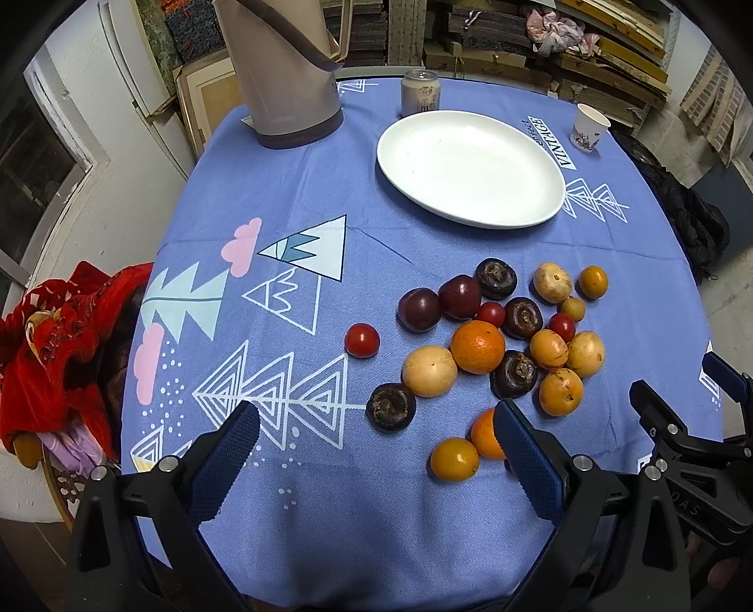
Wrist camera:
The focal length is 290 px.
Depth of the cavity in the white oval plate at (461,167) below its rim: 0.03 m
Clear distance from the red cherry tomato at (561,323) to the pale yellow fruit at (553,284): 0.02 m
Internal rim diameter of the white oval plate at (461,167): 0.24 m
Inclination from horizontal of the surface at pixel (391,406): 9°
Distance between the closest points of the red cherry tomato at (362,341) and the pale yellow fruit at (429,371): 0.03 m
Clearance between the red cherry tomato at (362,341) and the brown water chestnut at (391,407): 0.03 m
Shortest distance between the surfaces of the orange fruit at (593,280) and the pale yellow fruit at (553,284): 0.03 m
